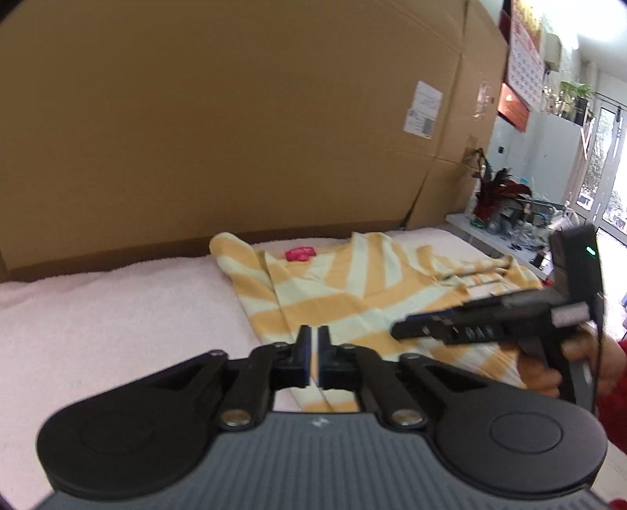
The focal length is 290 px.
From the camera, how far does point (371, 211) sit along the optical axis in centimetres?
50.2

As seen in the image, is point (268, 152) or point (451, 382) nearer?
point (451, 382)

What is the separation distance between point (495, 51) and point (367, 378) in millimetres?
799

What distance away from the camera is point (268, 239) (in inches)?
16.28

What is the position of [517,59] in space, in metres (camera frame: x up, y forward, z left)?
(0.599, 0.563, -0.577)

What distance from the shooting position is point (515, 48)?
1.760ft

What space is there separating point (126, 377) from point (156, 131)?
0.23m

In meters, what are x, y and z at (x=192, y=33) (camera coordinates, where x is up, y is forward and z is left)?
(0.224, 0.199, 0.127)

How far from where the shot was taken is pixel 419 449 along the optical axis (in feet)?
0.16

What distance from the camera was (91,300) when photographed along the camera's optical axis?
8.94 inches

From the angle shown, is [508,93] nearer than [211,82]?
No

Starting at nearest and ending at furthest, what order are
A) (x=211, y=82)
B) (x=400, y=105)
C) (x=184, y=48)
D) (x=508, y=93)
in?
1. (x=184, y=48)
2. (x=211, y=82)
3. (x=400, y=105)
4. (x=508, y=93)

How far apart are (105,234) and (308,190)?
0.27 meters

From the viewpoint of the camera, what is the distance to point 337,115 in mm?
349

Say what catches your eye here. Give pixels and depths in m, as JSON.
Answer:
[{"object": "orange-and-white striped shirt", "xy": [333, 298], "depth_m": 0.290}, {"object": "red plant", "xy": [498, 192], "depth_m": 0.601}, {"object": "pink towel-covered table", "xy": [118, 314], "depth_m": 0.225}]

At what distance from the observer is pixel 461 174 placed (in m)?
0.63

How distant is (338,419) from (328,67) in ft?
1.19

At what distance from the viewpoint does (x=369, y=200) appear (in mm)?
482
